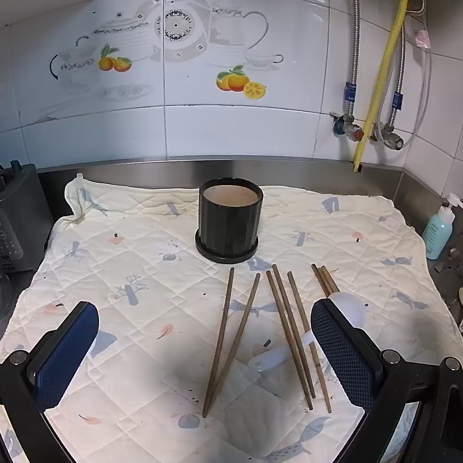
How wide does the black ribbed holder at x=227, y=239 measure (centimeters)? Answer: 9.6
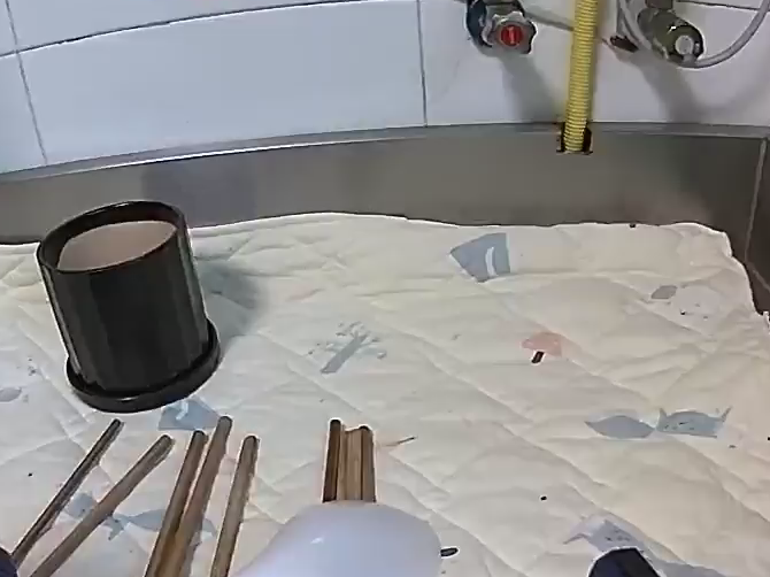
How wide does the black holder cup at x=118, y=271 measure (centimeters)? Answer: 9.7
